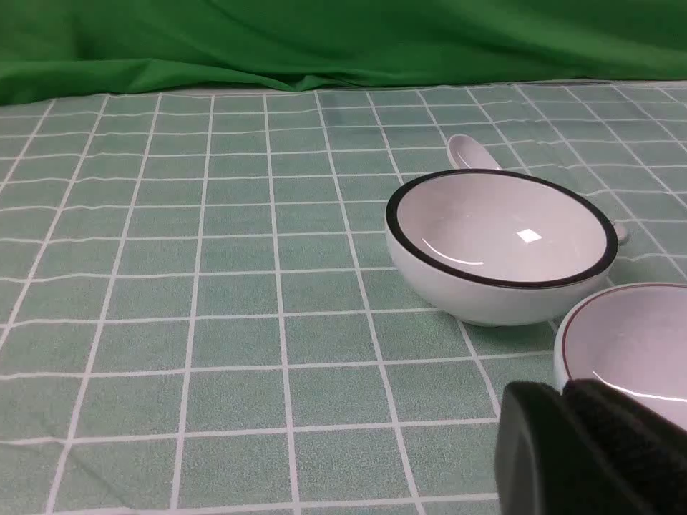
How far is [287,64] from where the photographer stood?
615mm

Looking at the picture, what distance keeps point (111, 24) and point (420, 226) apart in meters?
0.379

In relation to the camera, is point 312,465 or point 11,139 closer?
point 312,465

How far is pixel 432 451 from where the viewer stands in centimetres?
28.1

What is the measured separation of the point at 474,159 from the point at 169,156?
0.758 feet

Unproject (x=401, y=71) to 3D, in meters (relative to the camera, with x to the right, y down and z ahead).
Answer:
(0.055, -0.179, 0.628)

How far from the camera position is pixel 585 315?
29.7 centimetres

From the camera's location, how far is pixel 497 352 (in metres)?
0.334

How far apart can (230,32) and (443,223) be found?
33.2 cm

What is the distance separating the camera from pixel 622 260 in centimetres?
40.5

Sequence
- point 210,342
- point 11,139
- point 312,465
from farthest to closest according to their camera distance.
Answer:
point 11,139, point 210,342, point 312,465

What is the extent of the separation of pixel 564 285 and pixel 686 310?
2.81 inches

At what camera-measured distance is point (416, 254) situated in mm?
308

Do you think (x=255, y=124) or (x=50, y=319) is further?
(x=255, y=124)

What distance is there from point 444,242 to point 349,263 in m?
0.061

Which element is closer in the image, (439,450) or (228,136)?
(439,450)

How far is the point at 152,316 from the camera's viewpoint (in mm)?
344

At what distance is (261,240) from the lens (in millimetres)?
408

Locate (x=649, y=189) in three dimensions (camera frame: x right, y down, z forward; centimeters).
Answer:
(21.8, -4.9, 48.1)

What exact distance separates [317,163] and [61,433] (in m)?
0.285

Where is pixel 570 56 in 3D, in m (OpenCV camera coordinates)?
(0.218, -0.193, 0.644)

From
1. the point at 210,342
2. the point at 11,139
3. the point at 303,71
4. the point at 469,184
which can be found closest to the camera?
the point at 210,342

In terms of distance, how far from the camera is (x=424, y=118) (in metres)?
0.571
